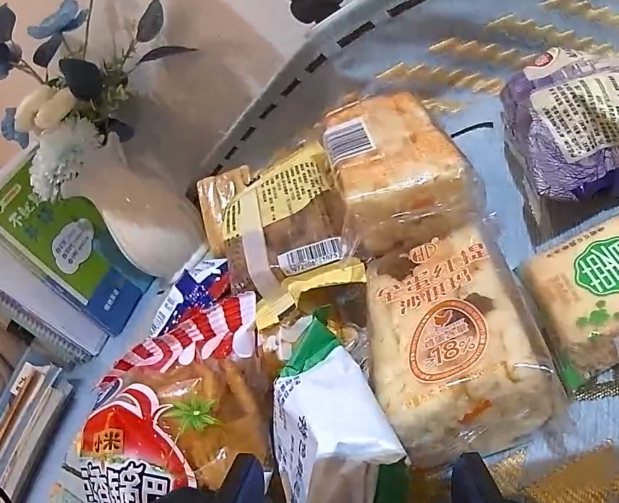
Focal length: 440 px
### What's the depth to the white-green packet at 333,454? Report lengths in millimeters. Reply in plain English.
Along the camera's viewing axis, the white-green packet at 333,454 is 85 mm out.

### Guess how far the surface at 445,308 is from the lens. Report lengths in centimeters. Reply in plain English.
Seen from the camera, the surface at 445,308 lies at a depth of 11.8 cm.

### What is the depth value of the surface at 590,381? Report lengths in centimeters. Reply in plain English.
Measured from the camera, the surface at 590,381 is 10.2 cm away.

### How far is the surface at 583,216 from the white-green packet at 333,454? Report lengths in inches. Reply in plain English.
The distance from the surface at 583,216 to the white-green packet at 333,454 is 5.1 in.

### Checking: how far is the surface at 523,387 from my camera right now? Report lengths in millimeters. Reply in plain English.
The camera sees the surface at 523,387 at a depth of 91 mm.

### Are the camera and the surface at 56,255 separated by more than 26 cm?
yes

